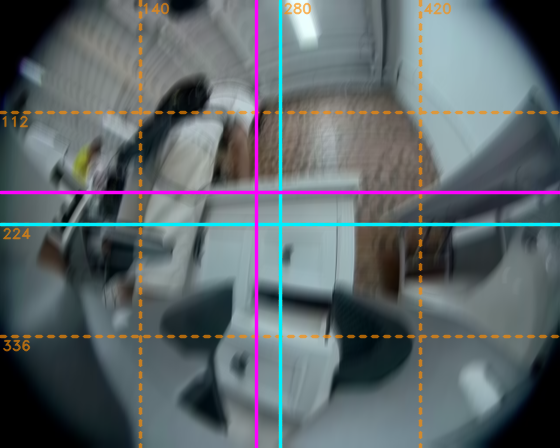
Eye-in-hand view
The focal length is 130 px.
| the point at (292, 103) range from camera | 1193 millimetres. |
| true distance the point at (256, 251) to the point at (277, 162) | 881 millimetres. |
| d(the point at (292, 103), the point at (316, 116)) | 437 millimetres. |
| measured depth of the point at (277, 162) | 1075 millimetres. |
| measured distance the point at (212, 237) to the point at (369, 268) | 869 millimetres. |
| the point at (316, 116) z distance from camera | 1027 millimetres. |
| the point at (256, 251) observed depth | 447 millimetres. |
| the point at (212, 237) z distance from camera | 541 millimetres. |
